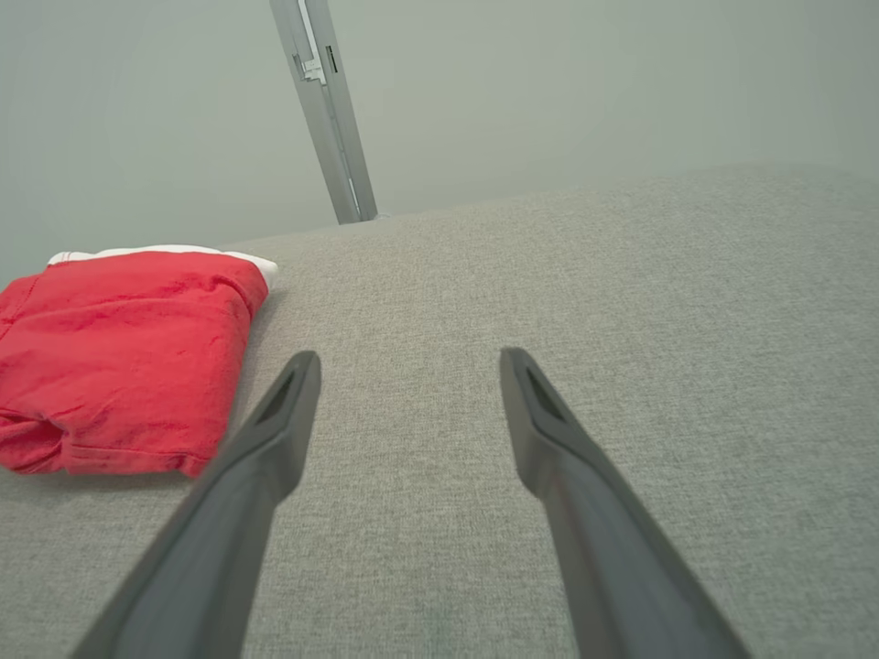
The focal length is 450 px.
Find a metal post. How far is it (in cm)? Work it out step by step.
Position in the image: (325, 110)
Edge pixels: (304, 114), (350, 102)
Apparent size = sqrt((350 - 304)**2 + (114 - 102)**2) = 48 px
Actual size ~ 7.3 cm
Depth = focal length * actual size / apparent size = 450 * 7.3 / 48 = 68.4 cm
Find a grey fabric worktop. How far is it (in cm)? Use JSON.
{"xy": [677, 303], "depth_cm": 25.3}
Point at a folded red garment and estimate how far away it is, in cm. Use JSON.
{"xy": [102, 367], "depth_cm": 22.6}
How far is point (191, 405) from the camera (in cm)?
22.2
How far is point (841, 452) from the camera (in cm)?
17.2
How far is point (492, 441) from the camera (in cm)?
20.5
